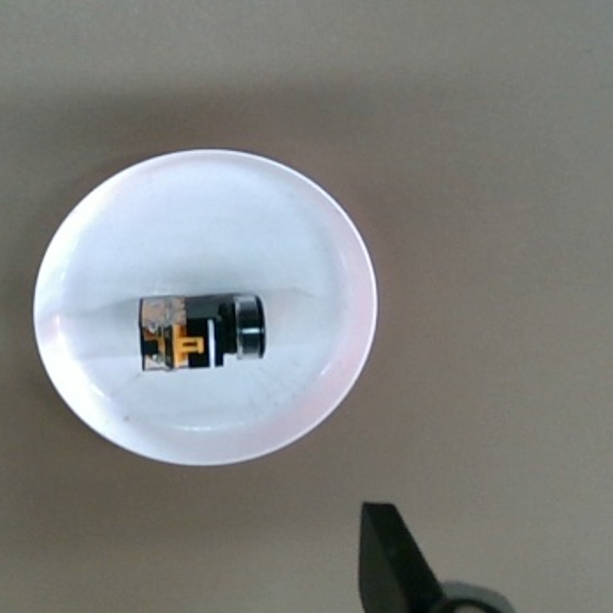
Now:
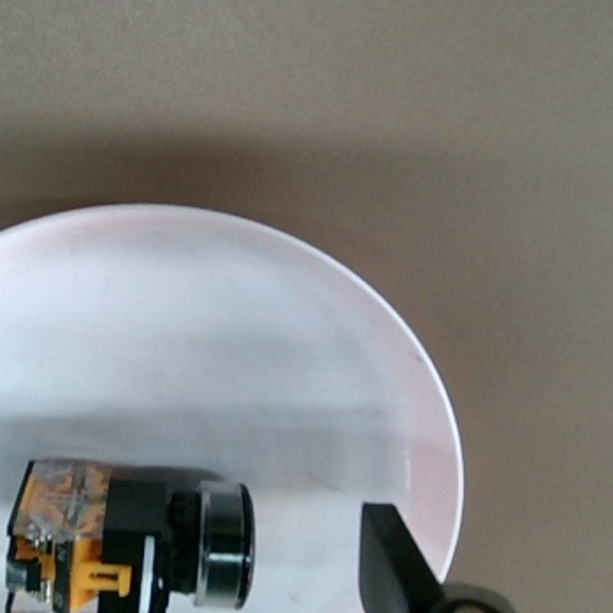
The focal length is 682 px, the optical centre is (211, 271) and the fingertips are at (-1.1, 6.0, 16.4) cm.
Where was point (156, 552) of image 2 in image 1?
[214, 327]
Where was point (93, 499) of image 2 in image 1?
[178, 310]
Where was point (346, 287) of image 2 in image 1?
[301, 184]
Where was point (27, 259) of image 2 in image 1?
[126, 188]
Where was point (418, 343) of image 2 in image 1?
[345, 213]
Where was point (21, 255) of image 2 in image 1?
[123, 187]
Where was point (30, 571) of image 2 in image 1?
[152, 346]
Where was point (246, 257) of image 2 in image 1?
[245, 172]
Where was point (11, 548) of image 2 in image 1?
[141, 335]
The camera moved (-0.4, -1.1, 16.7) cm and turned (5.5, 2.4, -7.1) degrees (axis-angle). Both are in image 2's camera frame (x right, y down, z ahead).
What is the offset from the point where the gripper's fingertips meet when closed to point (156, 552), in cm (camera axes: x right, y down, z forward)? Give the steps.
Match in image 1: (214, 327)
Lens distortion: small
Without the rotation = (214, 327) rotated by (-5.5, -2.4, 7.1) degrees = (174, 392)
Shift in y = 392 - 552 = -160 px
Pixels from centre = 392 - 271 = 121 px
Depth = (focal length × move down - pixels from centre × move ahead) / shift = (682 × (-1.1) - 121 × 16.7) / (-160) = (-750.2 - 2020.7) / (-160) = -2770.9 / (-160) = 17.3 cm
Right of the camera = (x - centre x) × depth / focal length = (156 - 211) × 17.3 / 682 = -1.4 cm
Down from the camera = (y - centre y) × depth / focal length = (552 - 271) × 17.3 / 682 = 7.1 cm
From the fingertips = (right, down, depth) - fingertips = (-1.4, 7.1, 17.3) - (-1.1, 6.0, 16.4) = (-0.3, 1.1, 0.9) cm
Would closing now pinch that exact spot? maybe
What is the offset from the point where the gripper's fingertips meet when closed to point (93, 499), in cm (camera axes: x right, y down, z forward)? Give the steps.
Match in image 1: (178, 310)
Lens distortion: small
Without the rotation = (178, 310) rotated by (-5.5, -2.4, 7.1) degrees = (140, 370)
Shift in y = 370 - 499 = -129 px
Pixels from centre = 370 - 271 = 99 px
Depth = (focal length × move down - pixels from centre × move ahead) / shift = (682 × (-1.1) - 99 × 16.7) / (-129) = (-750.2 - 1653.3) / (-129) = -2403.5 / (-129) = 18.6 cm
Right of the camera = (x - centre x) × depth / focal length = (93 - 211) × 18.6 / 682 = -3.2 cm
Down from the camera = (y - centre y) × depth / focal length = (499 - 271) × 18.6 / 682 = 6.2 cm
From the fingertips = (right, down, depth) - fingertips = (-3.2, 6.2, 18.6) - (-1.1, 6.0, 16.4) = (-2.1, 0.2, 2.2) cm
Would closing now pinch that exact spot? no
